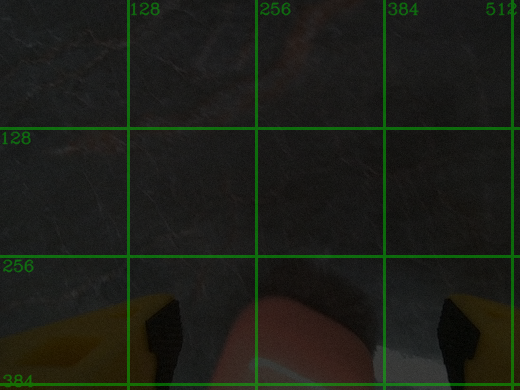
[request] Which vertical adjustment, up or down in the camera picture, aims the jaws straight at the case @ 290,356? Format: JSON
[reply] {"value": "down"}
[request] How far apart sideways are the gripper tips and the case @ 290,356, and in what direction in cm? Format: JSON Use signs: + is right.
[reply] {"right_cm": -0.5}
